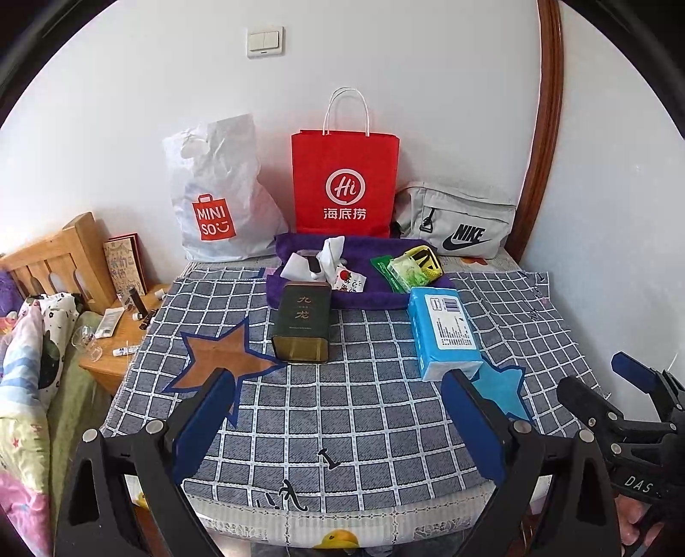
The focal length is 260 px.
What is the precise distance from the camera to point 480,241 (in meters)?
0.606

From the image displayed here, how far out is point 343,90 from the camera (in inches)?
18.90

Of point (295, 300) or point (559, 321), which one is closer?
point (295, 300)

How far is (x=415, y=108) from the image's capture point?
51.6 cm

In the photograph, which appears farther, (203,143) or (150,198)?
(150,198)

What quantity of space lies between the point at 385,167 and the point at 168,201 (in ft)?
1.992

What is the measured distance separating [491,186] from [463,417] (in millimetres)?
809

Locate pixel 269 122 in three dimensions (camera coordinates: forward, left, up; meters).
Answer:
(0.520, 0.166, 0.424)

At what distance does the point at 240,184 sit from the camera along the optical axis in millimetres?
440

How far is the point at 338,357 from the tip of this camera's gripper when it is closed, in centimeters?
27.2

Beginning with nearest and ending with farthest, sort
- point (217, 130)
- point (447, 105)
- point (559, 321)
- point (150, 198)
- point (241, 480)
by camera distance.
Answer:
point (241, 480), point (217, 130), point (559, 321), point (447, 105), point (150, 198)

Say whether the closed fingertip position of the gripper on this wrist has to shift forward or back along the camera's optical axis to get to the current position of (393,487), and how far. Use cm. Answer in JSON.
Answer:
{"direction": "forward", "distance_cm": 11.8}

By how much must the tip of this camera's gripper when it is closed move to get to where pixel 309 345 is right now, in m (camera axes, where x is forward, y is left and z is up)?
(0.229, 0.039, -0.031)

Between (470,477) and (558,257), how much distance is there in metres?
0.691

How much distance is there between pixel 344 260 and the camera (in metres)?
0.565

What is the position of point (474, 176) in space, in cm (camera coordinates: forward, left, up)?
(64.0, -40.1, 35.6)

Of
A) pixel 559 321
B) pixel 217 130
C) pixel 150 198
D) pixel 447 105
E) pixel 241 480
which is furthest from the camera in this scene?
pixel 150 198

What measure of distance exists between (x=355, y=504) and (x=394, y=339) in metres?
0.269

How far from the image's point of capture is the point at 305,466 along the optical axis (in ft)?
0.882

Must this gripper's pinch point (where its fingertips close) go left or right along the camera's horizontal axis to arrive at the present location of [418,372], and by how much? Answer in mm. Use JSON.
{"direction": "right", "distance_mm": 123}

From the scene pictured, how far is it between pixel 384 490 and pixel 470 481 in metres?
0.114

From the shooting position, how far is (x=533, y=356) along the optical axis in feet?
1.300

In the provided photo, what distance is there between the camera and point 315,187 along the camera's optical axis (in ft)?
1.757

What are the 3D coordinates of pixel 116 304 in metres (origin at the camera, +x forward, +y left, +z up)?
(0.684, 0.784, -0.023)

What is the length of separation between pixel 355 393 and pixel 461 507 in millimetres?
222

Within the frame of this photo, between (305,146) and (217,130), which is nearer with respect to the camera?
(217,130)

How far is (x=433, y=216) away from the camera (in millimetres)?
589
